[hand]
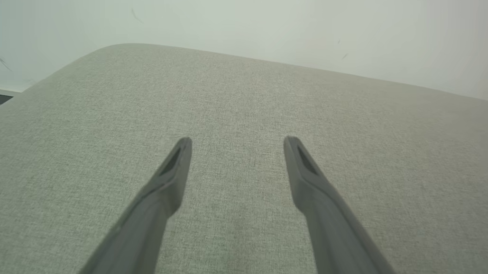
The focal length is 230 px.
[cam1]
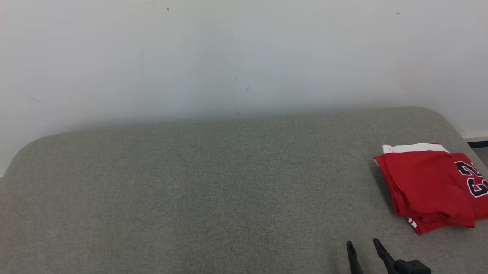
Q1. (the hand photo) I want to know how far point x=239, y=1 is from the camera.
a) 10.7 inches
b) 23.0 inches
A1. b)

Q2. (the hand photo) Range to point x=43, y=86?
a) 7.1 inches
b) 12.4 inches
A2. b)

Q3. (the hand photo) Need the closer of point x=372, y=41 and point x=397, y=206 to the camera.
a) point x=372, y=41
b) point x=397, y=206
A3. b)

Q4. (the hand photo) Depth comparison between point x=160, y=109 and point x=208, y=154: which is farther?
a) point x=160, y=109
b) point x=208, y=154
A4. a)

